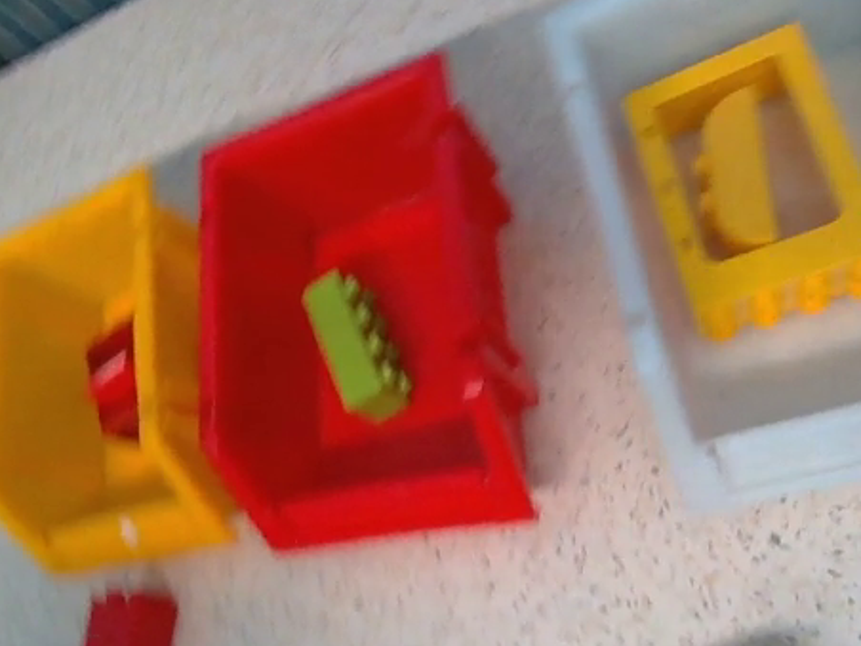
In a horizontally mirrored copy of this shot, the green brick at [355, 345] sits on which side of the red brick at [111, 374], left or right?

left

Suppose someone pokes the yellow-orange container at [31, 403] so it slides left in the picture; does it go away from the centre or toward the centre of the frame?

away from the centre

